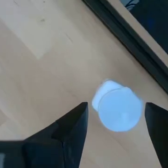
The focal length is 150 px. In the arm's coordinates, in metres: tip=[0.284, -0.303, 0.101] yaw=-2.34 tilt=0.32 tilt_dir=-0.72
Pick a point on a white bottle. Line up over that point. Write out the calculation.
White bottle: pixel (117, 108)
Going straight down, the gripper lands at: (115, 102)
Error right in the picture ≈ 0.001 m
Error up in the picture ≈ -0.006 m
Picture right, in the arm's axes = (cos(yaw), sin(yaw)) = (cos(-2.34), sin(-2.34)) = (-0.696, -0.718)
Picture up, in the arm's axes = (-sin(yaw), cos(yaw)) = (0.718, -0.696)
Move = error right × picture right + error up × picture up = 0.001 × (-0.696, -0.718) + (-0.006) × (0.718, -0.696) = (-0.005, 0.003) m
Goal = tip + move = (0.284, -0.303) + (-0.005, 0.003) = (0.279, -0.300) m
Distance to move = √((-0.005)² + 0.003²) = 0.006 m
Lined up before moving (within 0.02 m)? 0.006 < 0.02, so yes
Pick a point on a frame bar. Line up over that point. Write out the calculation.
Frame bar: pixel (140, 44)
Going straight down, the gripper lands at: (115, 102)
Error right in the picture ≈ 0.034 m
Error up in the picture ≈ 0.064 m
Picture right, in the arm's axes = (cos(yaw), sin(yaw)) = (cos(-2.34), sin(-2.34)) = (-0.696, -0.718)
Picture up, in the arm's axes = (-sin(yaw), cos(yaw)) = (0.718, -0.696)
Move = error right × picture right + error up × picture up = 0.034 × (-0.696, -0.718) + 0.064 × (0.718, -0.696) = (0.022, -0.069) m
Goal = tip + move = (0.284, -0.303) + (0.022, -0.069) = (0.306, -0.372) m
Distance to move = √(0.022² + (-0.069)²) = 0.072 m
Lined up before moving (within 0.02 m)? 0.072 ≥ 0.02, so no
